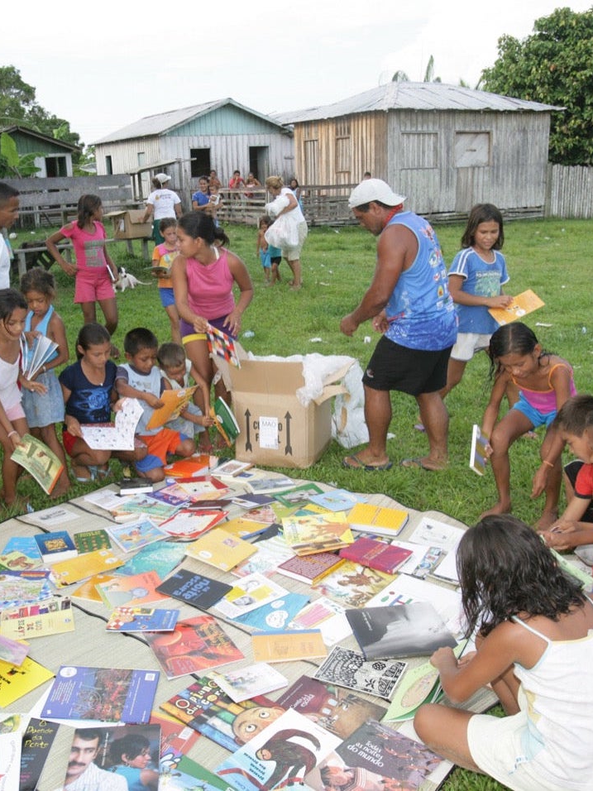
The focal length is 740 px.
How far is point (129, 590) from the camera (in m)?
3.44
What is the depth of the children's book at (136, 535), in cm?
399.6
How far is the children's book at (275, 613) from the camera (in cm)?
321.9
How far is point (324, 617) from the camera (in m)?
3.16
